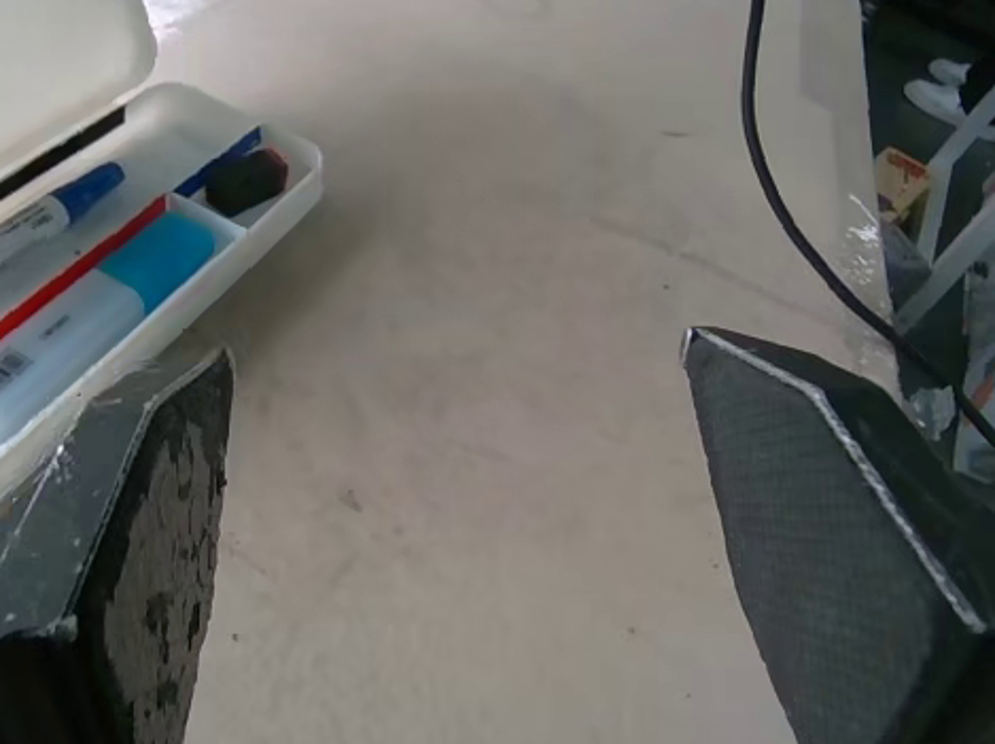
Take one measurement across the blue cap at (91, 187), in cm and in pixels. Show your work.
Real size ≈ 2.6 cm
Opposite edges: (63, 207), (119, 168)
Apparent size = √((119 − 63)² + (207 − 168)²) = 68 px
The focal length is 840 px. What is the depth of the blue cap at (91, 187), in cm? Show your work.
Distance = focal length × real size ÷ apparent size = 840 × 2.6 ÷ 68 = 32.1 cm
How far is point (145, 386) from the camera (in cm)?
8.2
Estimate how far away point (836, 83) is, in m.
0.483
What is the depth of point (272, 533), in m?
0.232
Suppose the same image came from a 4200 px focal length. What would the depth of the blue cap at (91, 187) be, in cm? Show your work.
Distance = focal length × real size ÷ apparent size = 4200 × 2.6 ÷ 68 = 160.6 cm
